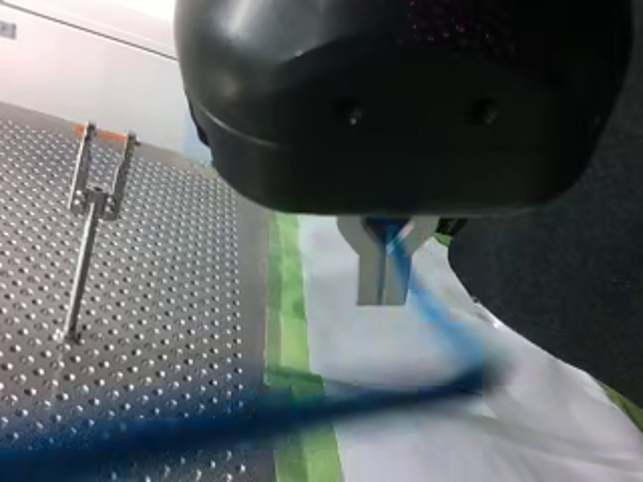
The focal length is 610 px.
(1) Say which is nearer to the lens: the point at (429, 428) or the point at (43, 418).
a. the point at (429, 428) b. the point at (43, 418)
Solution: b
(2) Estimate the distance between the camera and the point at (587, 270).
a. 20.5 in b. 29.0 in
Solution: b
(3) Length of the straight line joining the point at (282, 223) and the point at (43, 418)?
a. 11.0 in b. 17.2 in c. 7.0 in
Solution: b
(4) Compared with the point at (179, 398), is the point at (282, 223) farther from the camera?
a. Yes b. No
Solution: a
